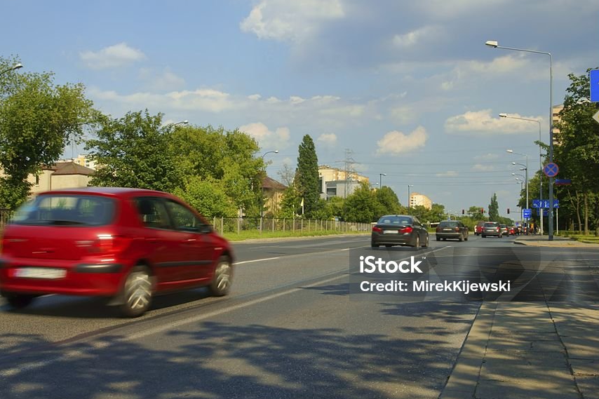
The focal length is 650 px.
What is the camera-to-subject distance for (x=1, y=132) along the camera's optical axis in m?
54.3

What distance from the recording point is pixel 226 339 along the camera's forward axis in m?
6.71

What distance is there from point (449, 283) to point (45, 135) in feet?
168

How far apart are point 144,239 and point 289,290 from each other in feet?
12.3

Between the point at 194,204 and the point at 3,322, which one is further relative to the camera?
the point at 194,204

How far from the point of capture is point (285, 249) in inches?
1047

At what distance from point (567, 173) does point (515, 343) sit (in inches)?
1639

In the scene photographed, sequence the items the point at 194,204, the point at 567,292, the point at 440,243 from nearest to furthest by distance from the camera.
the point at 567,292 < the point at 440,243 < the point at 194,204

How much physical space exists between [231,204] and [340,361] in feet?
227

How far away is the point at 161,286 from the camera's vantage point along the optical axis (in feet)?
27.6

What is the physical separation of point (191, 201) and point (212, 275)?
3607 cm

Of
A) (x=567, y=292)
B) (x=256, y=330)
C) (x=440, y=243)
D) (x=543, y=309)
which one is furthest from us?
(x=440, y=243)

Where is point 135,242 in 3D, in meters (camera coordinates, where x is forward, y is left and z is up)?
(7.83, 2.00, -0.52)

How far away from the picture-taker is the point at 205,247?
31.4 ft

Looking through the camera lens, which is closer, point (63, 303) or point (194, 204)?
point (63, 303)

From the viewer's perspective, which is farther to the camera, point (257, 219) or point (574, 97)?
point (257, 219)

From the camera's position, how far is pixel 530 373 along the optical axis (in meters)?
5.20

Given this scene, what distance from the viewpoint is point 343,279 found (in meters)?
13.3

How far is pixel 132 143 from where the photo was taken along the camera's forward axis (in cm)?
3889

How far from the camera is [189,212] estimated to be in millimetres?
9502

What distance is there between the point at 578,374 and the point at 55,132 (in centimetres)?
5792

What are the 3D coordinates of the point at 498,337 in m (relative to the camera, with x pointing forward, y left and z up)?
(6.80, -2.06, -1.43)

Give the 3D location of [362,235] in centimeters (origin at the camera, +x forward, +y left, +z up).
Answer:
(6645, -648, -366)
